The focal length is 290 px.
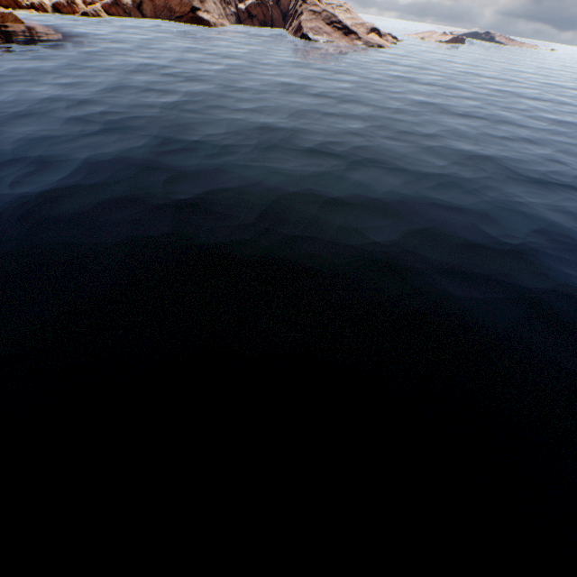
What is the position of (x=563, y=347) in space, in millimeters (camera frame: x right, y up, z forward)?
(11307, -2432, 11883)

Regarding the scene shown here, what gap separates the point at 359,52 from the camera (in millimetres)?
76438

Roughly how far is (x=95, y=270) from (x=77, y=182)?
8484mm

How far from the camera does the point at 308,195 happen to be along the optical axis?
741 inches

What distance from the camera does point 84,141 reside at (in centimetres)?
2127

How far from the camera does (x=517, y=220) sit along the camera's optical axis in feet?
63.1

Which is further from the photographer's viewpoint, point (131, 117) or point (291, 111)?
point (291, 111)

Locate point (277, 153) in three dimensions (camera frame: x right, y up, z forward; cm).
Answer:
(-91, 1085, 2322)

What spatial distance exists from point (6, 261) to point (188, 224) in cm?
762

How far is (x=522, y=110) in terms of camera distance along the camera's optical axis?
4469 cm

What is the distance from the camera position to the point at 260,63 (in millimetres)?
50719

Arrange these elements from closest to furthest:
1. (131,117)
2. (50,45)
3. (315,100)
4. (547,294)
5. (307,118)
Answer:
(547,294) → (131,117) → (307,118) → (315,100) → (50,45)

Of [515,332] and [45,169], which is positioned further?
[45,169]

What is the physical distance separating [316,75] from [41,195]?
1897 inches

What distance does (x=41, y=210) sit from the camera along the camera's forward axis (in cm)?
1487

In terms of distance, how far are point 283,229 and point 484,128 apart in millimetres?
34693

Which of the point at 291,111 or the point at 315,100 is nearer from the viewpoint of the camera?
the point at 291,111

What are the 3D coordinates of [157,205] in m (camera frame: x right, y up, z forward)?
(-7.40, 4.71, 16.28)

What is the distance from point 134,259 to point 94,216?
4.40m

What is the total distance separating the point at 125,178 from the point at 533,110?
196ft

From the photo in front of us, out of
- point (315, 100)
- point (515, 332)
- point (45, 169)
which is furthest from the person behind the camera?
point (315, 100)

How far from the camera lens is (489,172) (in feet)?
81.5

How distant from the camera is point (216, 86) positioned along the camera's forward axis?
3653cm
